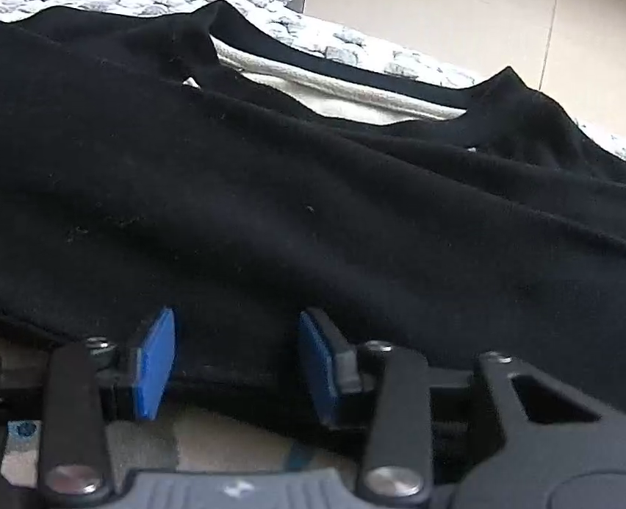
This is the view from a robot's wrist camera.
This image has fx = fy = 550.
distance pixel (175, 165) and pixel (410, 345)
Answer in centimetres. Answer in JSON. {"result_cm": 10.1}
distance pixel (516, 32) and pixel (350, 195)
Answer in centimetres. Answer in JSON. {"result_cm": 109.3}
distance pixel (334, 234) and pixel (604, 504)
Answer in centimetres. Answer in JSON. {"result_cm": 13.8}
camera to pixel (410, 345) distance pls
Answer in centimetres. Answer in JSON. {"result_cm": 16.1}
